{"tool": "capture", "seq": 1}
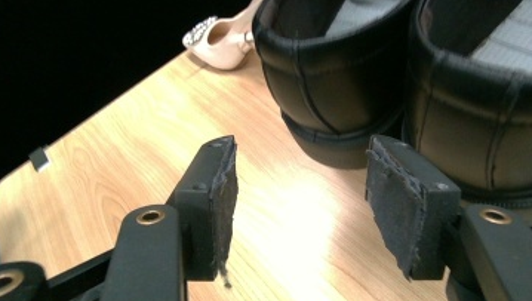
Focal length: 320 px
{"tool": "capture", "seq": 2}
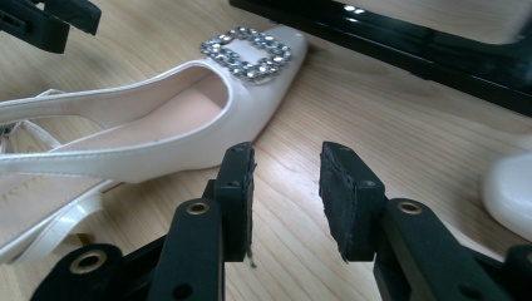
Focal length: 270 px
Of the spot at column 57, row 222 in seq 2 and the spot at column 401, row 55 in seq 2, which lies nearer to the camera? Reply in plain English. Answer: The spot at column 57, row 222 in seq 2 is in front.
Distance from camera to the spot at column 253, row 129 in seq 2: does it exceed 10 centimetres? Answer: Yes.
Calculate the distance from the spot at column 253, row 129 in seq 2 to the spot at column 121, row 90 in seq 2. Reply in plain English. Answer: Best guess: 8.5 centimetres.
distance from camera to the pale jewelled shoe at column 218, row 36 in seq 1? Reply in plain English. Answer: 48.7 centimetres, roughly.
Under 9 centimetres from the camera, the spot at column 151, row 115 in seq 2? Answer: No.
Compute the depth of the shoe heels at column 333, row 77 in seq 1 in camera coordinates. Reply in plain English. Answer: I'd say 14.1 centimetres.
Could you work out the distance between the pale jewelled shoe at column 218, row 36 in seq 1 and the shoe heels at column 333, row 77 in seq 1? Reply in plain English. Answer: 38.7 centimetres
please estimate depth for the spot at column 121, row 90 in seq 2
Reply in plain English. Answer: The spot at column 121, row 90 in seq 2 sits about 16.7 centimetres away.
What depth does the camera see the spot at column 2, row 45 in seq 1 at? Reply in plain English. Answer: About 79.3 centimetres.
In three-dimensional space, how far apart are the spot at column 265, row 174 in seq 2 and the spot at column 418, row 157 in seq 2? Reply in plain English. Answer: Around 8.9 centimetres.
